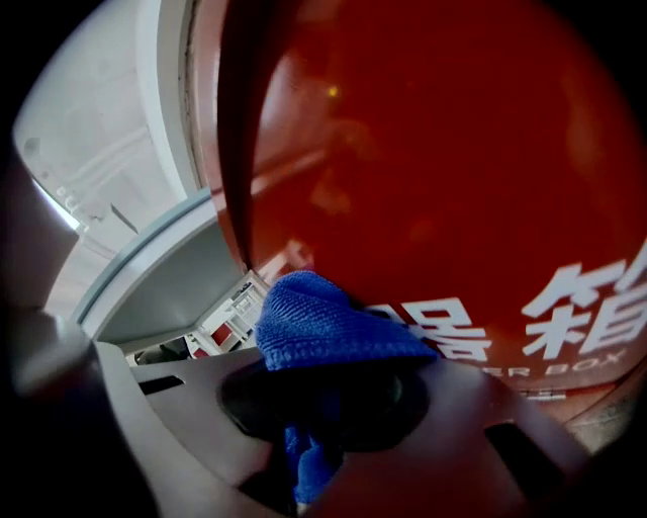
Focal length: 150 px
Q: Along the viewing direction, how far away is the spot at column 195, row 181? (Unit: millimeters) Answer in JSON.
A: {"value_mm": 859}
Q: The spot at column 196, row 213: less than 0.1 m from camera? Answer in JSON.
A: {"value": false}
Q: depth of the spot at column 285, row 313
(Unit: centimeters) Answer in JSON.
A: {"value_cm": 6.9}
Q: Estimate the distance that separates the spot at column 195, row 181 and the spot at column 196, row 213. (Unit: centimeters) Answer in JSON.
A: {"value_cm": 99.5}
